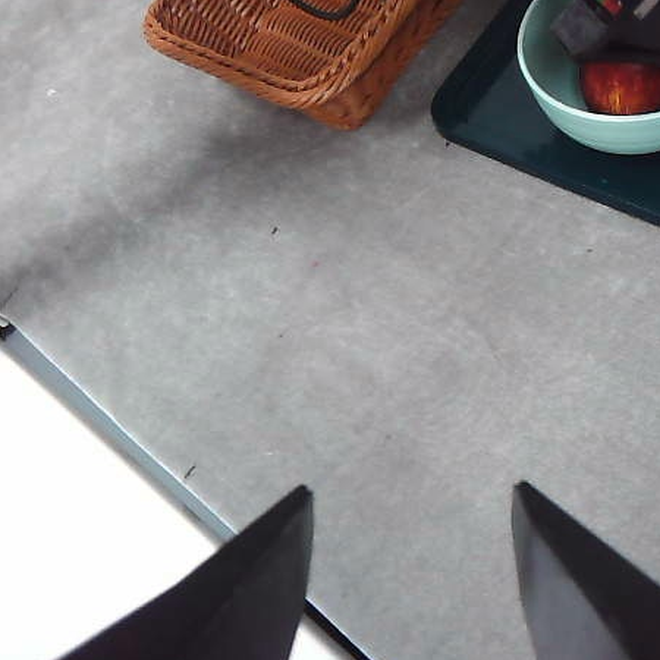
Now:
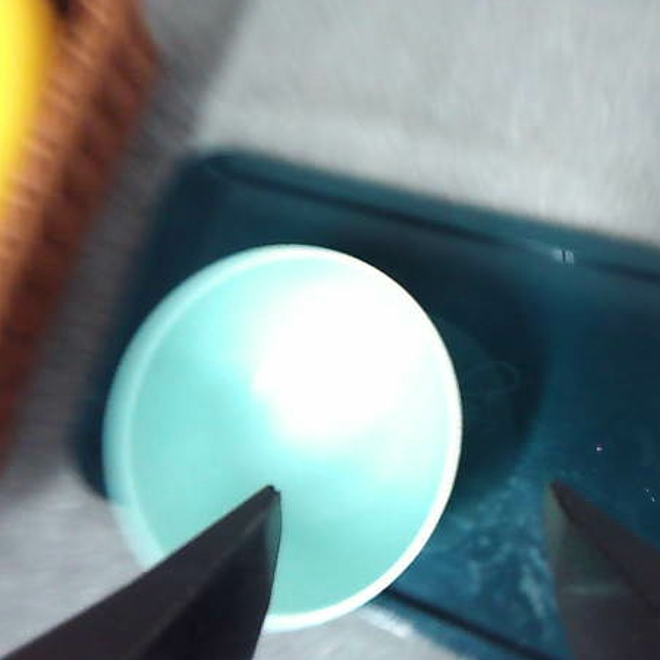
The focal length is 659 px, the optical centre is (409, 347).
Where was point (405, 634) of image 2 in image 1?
out of view
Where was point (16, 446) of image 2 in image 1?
[383, 109]
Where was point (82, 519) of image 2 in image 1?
[423, 152]
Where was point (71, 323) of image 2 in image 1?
[444, 42]
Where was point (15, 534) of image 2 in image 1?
[368, 158]
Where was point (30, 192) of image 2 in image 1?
out of view
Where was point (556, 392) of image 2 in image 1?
out of view
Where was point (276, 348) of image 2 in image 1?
hidden
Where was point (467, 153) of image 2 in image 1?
out of view
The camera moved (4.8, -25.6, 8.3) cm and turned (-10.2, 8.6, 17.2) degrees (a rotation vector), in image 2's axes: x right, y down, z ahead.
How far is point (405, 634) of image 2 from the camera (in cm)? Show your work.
Same point in image 1: out of view, so can't triangulate
Depth ≈ 25.2 cm
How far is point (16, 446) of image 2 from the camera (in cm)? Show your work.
Same point in image 1: (383, 109)
Lens distortion: small
Without the rotation = (383, 109) rotated by (10.2, -8.6, -17.2) degrees = (181, -5)
Parallax in y = -5 - 446 = -451 px
Pixels from centre = -5 - 347 = -352 px
Depth = (focal length × move down - pixels from centre × move ahead) / parallax = (659 × (-25.6) - (-352) × 8.3) / (-451) = (-16870.4 - (-2921.6)) / (-451) = -13948.8 / (-451) = 30.9 cm
